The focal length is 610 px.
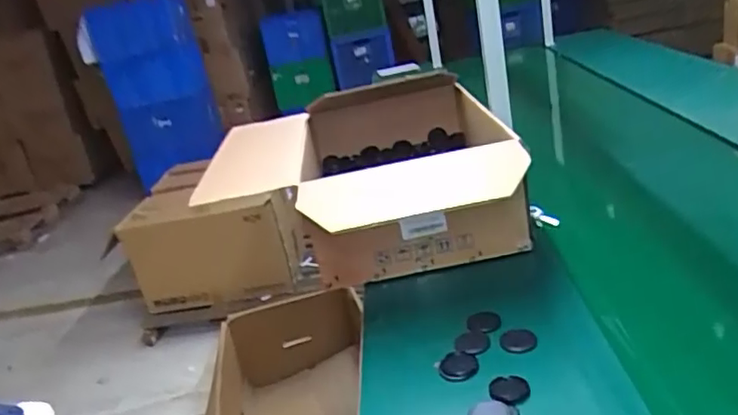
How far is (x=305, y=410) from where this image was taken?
189.3 centimetres

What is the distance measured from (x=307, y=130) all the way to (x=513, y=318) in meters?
0.880

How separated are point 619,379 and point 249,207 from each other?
1860 millimetres

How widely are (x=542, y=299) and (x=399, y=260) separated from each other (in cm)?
27.5

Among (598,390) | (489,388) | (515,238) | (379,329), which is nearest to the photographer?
(598,390)

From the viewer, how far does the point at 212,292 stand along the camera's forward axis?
2644mm

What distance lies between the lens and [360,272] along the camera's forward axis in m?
1.115

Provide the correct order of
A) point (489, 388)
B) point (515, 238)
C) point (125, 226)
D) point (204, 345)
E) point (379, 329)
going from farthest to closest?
point (125, 226) → point (204, 345) → point (515, 238) → point (379, 329) → point (489, 388)

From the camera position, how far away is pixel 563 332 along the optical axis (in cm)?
85.6

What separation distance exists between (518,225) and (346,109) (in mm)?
625

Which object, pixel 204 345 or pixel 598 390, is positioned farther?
pixel 204 345

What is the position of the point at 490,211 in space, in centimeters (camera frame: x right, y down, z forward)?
(20.9, 0.7, 104.4)

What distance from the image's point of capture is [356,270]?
111.6 cm

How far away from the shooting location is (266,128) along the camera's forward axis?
1720mm

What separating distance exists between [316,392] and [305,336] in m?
0.176

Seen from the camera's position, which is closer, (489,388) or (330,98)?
(489,388)

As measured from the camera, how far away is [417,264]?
1.108 meters

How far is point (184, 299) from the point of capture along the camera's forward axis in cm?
257.5

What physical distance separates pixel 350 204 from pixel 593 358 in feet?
1.728

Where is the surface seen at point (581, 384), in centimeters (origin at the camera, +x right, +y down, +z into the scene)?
(26.2, 21.8, 74.9)

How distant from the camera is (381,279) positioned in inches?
43.97

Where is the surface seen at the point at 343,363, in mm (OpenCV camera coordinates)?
(-79, 487, 1899)

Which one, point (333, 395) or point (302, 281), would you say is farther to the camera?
point (302, 281)
